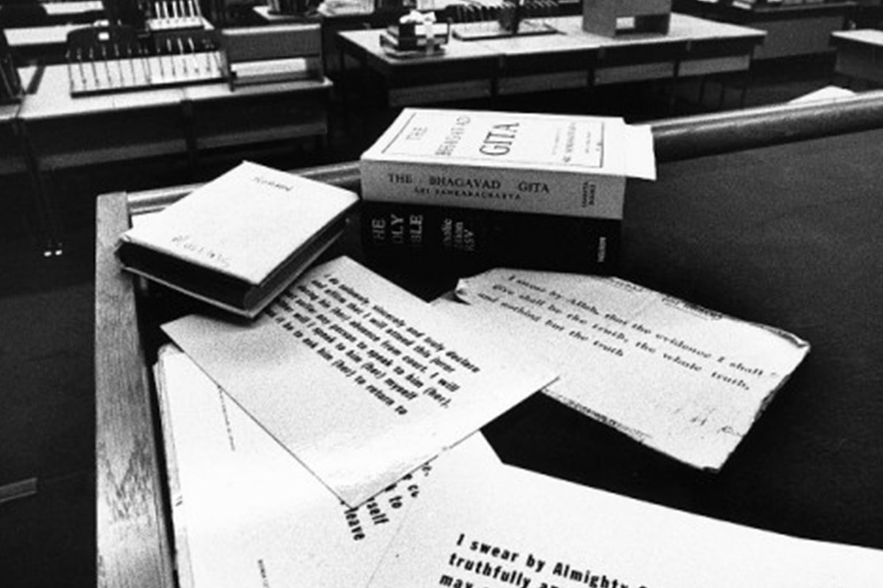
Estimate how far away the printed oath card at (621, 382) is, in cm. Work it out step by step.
Opposite edges: (432, 303), (763, 412)
Actual size ≈ 34.2 cm
Apparent size = √((763 - 432)² + (412 - 303)²) = 348 px
Focal length ≈ 710 px
Distance = focal length × actual size / apparent size = 710 × 34.2 / 348 = 69.8 cm
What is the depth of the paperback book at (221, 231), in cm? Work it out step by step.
Opposite edges: (115, 255), (357, 198)
Actual size ≈ 27.1 cm
Apparent size = √((357 - 115)² + (255 - 198)²) = 249 px
Distance = focal length × actual size / apparent size = 710 × 27.1 / 249 = 77.3 cm
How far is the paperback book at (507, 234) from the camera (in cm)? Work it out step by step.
Opposite edges: (359, 232), (618, 249)
Actual size ≈ 30.9 cm
Apparent size = √((618 - 359)² + (249 - 232)²) = 260 px
Distance = focal length × actual size / apparent size = 710 × 30.9 / 260 = 84.4 cm
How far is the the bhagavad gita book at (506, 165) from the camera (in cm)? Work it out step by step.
Opposite edges: (361, 153), (655, 174)
Actual size ≈ 34.2 cm
Apparent size = √((655 - 361)² + (174 - 153)²) = 295 px
Distance = focal length × actual size / apparent size = 710 × 34.2 / 295 = 82.3 cm
